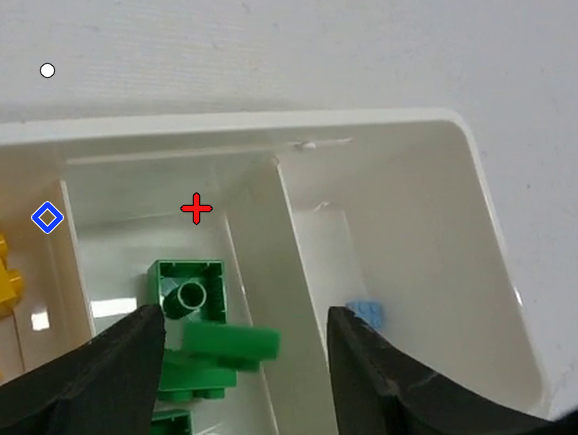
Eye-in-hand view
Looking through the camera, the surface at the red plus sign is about 0.26 m away.
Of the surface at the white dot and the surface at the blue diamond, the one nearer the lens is the surface at the blue diamond.
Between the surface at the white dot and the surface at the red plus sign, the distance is 0.10 m.
